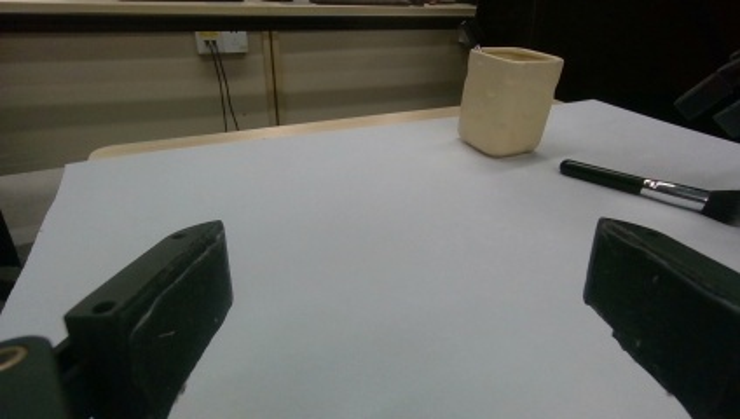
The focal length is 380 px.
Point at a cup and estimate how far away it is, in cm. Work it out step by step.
Pixel: (512, 77)
Edges: (462, 95), (548, 109)
Size in the image = √((548 - 462)² + (109 - 95)²) = 87 px
Actual size ≈ 9.7 cm
Distance from the camera = focal length · actual size / size in the image = 380 · 9.7 / 87 = 42.4 cm
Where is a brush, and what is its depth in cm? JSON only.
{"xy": [716, 203], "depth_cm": 33.9}
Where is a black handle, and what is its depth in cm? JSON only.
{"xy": [625, 182], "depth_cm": 37.9}
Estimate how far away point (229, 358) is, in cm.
20.2
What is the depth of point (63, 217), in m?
0.307
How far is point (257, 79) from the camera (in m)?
1.453
